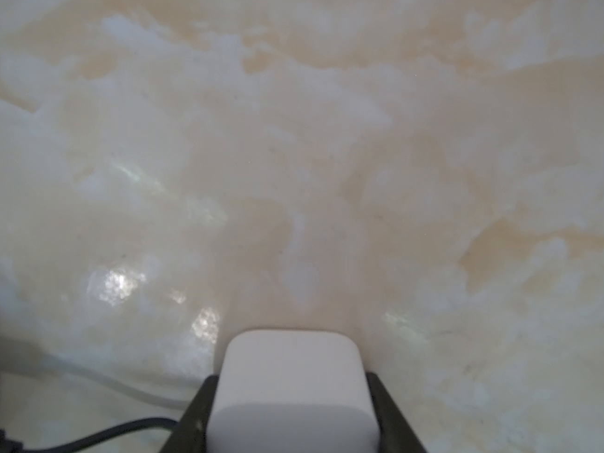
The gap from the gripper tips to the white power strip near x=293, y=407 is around 2.8 cm.
